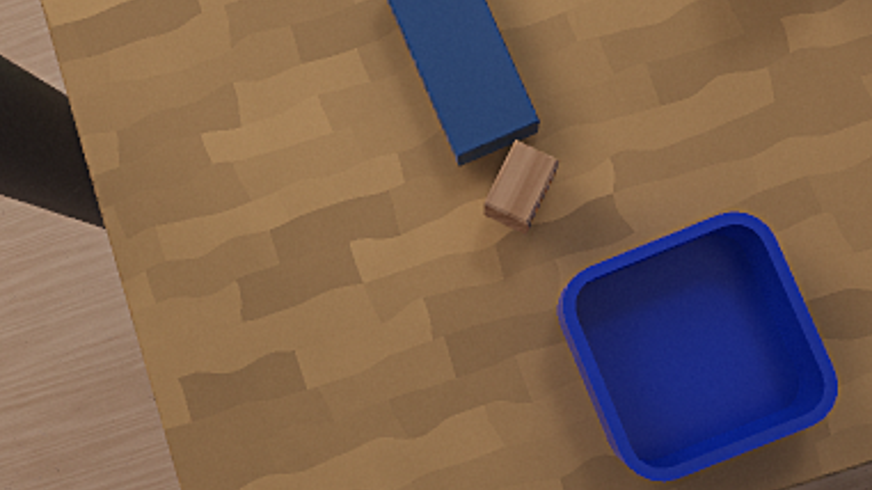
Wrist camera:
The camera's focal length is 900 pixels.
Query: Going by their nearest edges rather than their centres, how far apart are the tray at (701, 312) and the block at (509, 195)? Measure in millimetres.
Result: 32mm
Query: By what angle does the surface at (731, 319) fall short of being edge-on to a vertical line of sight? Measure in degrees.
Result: 90 deg
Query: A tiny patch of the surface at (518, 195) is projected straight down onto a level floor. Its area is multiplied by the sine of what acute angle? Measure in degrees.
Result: 90 deg
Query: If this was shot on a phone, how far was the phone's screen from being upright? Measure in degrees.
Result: 82 deg
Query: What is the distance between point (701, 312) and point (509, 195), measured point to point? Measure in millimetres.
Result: 114mm
